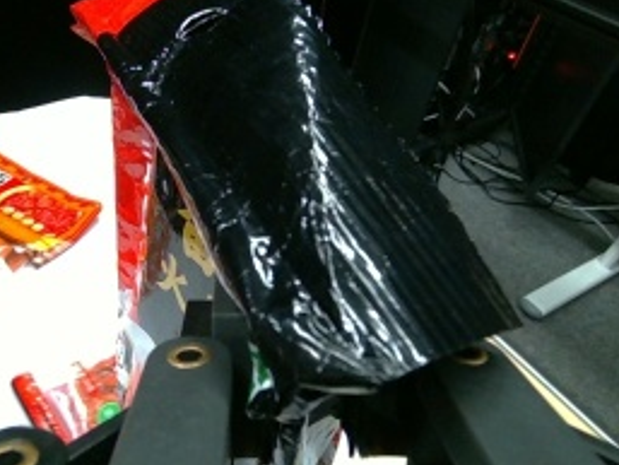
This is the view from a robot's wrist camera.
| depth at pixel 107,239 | 45.4 centimetres |
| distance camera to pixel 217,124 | 8.5 centimetres |
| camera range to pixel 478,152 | 200.1 centimetres |
